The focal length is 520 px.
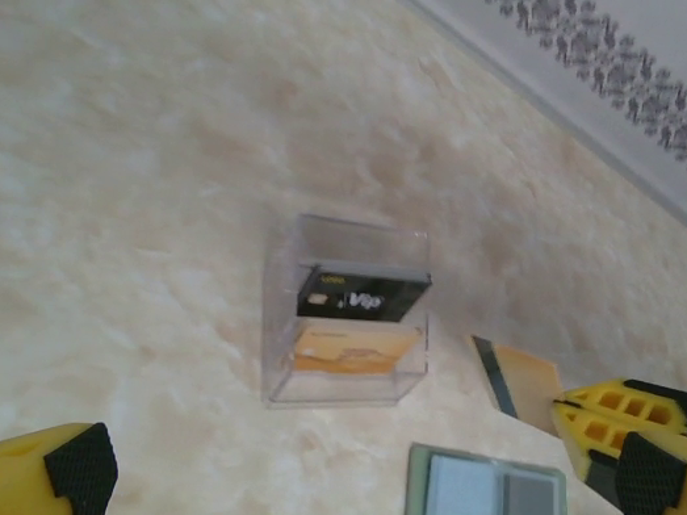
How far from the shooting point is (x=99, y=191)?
34.4 centimetres

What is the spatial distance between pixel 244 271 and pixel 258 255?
0.016 metres

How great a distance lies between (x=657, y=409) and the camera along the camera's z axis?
24.2 cm

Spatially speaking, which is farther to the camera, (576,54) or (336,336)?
(576,54)

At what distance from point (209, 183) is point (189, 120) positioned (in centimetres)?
5.2

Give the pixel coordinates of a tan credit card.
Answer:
(518, 379)

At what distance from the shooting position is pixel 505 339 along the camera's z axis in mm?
460

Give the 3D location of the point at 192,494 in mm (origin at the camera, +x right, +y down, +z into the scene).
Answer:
(-91, 143, 311)

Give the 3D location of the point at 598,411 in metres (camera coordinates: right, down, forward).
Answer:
(0.130, 0.078, 0.255)

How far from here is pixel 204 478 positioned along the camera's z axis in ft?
1.038

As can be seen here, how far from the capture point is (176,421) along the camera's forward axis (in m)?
0.320

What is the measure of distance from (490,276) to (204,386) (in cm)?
27.6

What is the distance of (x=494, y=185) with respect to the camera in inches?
20.39

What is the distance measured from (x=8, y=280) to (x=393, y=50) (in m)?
0.389

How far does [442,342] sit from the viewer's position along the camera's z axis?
16.87 inches

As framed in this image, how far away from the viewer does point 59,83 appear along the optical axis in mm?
355

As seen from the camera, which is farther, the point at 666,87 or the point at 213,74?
the point at 666,87

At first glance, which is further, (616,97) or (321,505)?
(616,97)
